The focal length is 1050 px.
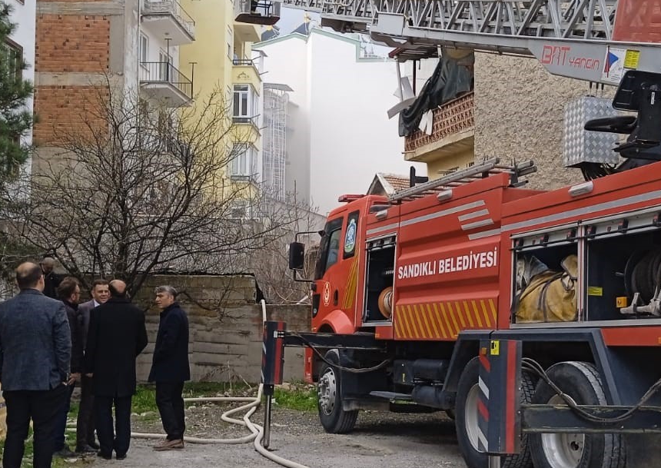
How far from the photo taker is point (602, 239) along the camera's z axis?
310 inches

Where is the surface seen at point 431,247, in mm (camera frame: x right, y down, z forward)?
(1040, 141, 10792)

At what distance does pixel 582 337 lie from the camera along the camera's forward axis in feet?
25.6

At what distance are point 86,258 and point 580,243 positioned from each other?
1078 centimetres

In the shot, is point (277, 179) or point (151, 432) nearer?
point (151, 432)

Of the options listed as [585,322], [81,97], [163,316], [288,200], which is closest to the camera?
[585,322]

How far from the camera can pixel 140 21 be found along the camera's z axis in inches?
1334

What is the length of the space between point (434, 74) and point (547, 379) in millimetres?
14979

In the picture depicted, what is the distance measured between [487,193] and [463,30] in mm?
3306

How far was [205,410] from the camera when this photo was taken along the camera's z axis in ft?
49.2

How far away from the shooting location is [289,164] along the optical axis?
2179 inches

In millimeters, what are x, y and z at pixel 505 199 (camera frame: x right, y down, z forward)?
(1550, -307, 9290)

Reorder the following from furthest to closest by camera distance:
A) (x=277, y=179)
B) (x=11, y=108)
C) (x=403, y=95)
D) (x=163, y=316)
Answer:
(x=277, y=179), (x=403, y=95), (x=11, y=108), (x=163, y=316)

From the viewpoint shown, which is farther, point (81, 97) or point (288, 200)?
point (288, 200)

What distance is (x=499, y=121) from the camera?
1751 centimetres

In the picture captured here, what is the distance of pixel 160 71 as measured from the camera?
1403 inches

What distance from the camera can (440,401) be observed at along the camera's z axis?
34.6ft

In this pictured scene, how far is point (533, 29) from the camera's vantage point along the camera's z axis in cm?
1090

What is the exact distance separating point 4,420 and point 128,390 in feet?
5.53

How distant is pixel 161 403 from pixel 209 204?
6620 mm

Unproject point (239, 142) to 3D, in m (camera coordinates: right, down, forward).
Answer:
(-1.74, -1.75, 20.02)

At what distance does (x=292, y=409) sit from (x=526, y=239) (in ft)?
25.0

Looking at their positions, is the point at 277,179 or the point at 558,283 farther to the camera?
the point at 277,179
